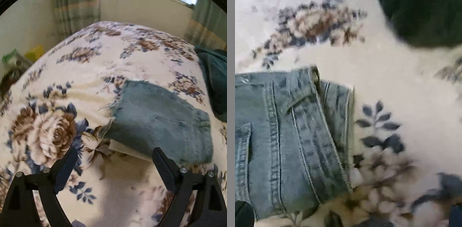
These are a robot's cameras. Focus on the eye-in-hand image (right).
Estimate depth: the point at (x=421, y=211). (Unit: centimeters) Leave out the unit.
26.3

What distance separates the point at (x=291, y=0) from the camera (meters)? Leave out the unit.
0.532

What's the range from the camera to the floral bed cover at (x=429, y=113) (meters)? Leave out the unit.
0.341

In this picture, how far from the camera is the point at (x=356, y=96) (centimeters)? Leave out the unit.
36.3

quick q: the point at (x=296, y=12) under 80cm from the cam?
yes

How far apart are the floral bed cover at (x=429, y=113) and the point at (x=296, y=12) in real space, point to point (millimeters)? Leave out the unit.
373

